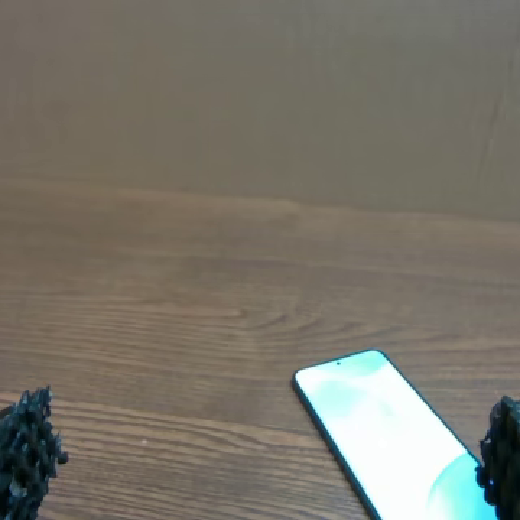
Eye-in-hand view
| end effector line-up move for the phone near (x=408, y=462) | 7.9 cm to the right / 15.5 cm down |
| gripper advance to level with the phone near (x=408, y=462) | 12.4 cm |
